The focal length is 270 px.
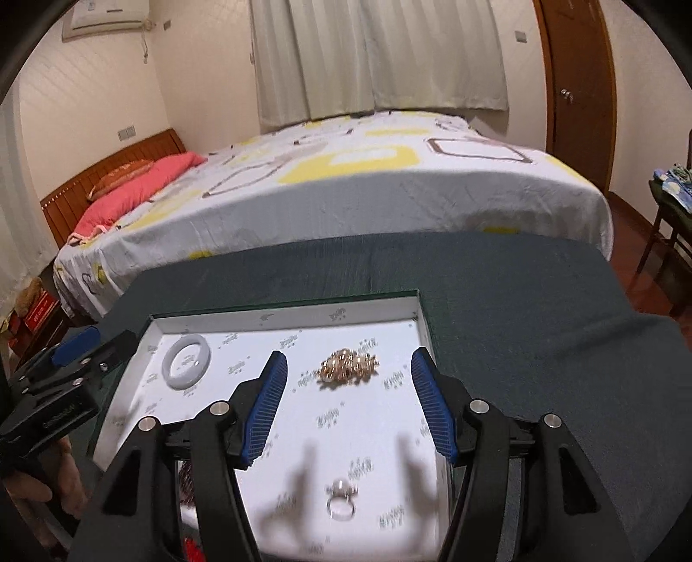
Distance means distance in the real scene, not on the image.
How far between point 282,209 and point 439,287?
0.963 ft

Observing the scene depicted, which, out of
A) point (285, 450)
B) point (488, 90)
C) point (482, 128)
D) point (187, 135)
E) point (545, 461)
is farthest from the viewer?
point (187, 135)

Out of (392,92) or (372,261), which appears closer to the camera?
(372,261)

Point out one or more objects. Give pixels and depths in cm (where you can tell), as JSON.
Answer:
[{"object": "air conditioner", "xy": [108, 17]}, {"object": "pearl brooch", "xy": [348, 365], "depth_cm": 21.0}]

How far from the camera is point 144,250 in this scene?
53.2 centimetres

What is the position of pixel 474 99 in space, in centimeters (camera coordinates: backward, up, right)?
(-120.7, 119.9, 78.3)

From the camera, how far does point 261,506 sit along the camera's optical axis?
13.5 cm

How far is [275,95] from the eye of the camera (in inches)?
53.49

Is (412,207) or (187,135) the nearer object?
(412,207)

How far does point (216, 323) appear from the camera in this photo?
0.882ft

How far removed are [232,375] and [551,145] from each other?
2226 millimetres

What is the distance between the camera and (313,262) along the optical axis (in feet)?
1.234

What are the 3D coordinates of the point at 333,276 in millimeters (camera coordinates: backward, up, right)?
(-344, 18, -22)

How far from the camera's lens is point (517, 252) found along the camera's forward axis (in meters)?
0.319

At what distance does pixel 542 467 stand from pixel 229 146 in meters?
2.151

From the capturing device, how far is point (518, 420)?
6.9 cm

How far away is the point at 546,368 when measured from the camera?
0.176m

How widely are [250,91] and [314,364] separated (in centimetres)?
200.6
